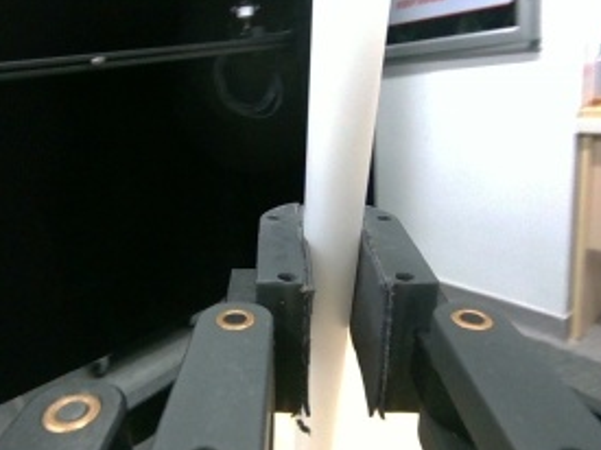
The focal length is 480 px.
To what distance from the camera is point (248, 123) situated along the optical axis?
1651mm

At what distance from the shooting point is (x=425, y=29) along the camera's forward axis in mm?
1569

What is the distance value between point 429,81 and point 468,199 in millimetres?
430

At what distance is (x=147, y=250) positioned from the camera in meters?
1.529

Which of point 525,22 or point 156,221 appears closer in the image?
point 525,22

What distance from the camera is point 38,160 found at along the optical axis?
4.066 feet

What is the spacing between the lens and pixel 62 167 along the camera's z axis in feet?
4.213

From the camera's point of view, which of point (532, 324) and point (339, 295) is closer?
point (339, 295)

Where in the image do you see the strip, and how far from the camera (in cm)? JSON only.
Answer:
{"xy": [348, 84], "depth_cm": 7.9}

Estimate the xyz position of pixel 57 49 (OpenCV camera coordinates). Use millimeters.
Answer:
(-621, -451, 1177)

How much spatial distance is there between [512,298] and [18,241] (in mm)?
1563

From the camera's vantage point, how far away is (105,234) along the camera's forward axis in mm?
1422

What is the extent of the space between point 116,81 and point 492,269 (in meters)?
1.369

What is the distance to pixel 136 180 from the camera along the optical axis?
143.9 cm

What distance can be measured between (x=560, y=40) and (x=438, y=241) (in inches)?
31.30

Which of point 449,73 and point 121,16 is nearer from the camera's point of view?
point 121,16

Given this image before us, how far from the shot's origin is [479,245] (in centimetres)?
169.6

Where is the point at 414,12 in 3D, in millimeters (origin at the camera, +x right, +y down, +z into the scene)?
(377, -710, 1574)
